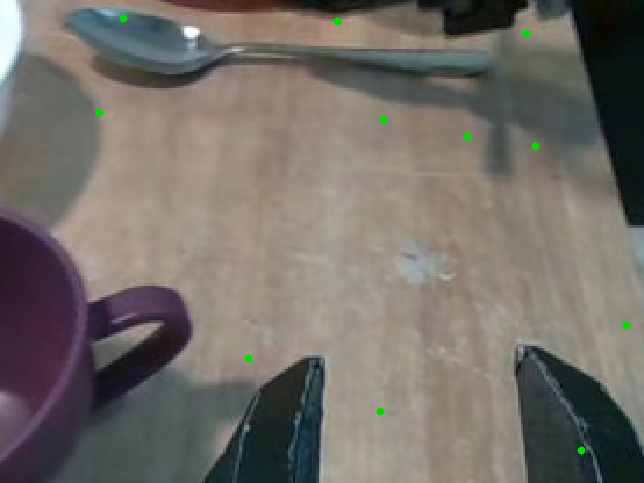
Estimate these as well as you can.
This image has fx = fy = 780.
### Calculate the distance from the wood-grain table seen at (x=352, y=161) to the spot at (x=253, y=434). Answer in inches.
Roughly 9.6 inches in a straight line.

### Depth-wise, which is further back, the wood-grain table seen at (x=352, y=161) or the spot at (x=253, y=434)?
That would be the wood-grain table seen at (x=352, y=161).

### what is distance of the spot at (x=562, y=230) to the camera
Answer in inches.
About 11.7 inches from the camera.

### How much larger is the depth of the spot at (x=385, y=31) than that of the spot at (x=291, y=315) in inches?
The gap is 4.3 inches.

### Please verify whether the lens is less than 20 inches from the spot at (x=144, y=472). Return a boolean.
true

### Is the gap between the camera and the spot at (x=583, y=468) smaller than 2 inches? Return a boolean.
false

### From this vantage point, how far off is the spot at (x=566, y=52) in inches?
14.6 inches, roughly.

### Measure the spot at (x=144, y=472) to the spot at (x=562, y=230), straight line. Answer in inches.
Straight line: 7.0 inches.

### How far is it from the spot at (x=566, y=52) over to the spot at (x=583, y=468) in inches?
About 12.8 inches.

